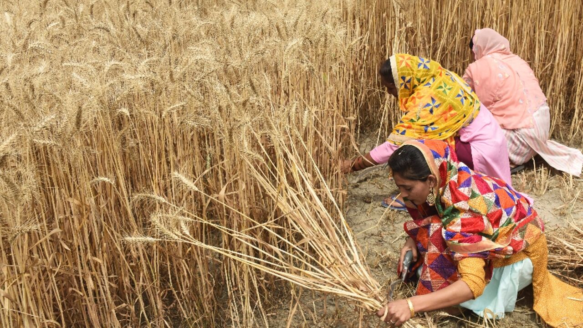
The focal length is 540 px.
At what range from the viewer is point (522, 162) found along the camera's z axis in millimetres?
3152

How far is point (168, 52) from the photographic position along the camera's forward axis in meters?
1.89

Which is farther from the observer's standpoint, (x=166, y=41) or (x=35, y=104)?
(x=166, y=41)

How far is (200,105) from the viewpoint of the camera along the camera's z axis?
1814 mm

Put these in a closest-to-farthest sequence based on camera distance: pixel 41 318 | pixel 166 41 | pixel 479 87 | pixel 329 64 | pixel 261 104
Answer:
pixel 41 318 < pixel 261 104 < pixel 166 41 < pixel 329 64 < pixel 479 87

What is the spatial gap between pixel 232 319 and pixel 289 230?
362 mm

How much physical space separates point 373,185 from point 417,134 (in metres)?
0.55

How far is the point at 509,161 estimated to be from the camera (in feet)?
10.0

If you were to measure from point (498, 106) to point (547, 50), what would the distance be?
0.75 meters

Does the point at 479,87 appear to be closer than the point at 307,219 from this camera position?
No

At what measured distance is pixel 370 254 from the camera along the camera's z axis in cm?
246

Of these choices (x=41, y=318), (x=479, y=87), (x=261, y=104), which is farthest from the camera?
(x=479, y=87)

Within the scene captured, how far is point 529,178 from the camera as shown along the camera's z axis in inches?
121

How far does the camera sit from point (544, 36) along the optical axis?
135 inches

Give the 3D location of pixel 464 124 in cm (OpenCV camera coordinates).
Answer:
(84, -19, 264)

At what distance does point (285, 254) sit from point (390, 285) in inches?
19.0

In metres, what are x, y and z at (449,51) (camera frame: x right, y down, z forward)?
(1.01, -0.72, 3.46)

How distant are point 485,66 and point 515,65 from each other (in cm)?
25

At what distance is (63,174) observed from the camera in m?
1.61

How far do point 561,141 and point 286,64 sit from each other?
231cm

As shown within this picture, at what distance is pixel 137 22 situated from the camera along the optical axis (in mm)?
2572

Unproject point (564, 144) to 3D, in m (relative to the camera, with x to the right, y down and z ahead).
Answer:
(1.75, -0.13, 3.49)

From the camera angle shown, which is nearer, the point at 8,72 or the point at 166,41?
the point at 8,72
